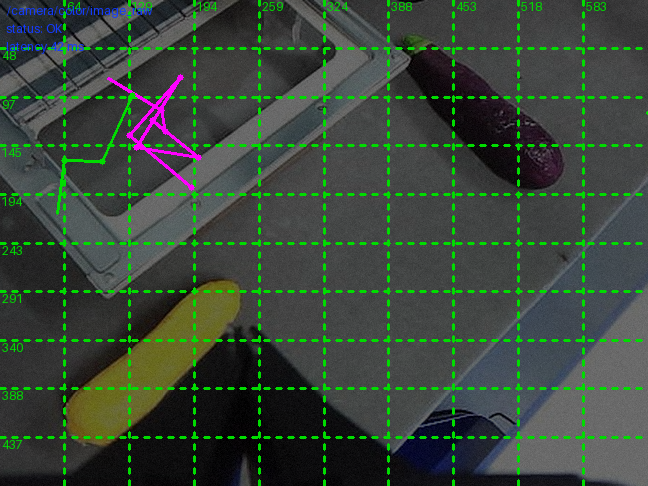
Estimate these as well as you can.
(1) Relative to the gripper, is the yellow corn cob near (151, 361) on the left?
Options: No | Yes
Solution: Yes
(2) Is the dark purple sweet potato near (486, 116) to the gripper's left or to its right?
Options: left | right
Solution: right
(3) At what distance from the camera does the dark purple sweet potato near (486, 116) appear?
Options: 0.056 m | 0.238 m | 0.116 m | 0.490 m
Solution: 0.490 m
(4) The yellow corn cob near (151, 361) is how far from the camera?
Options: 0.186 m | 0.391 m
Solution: 0.391 m
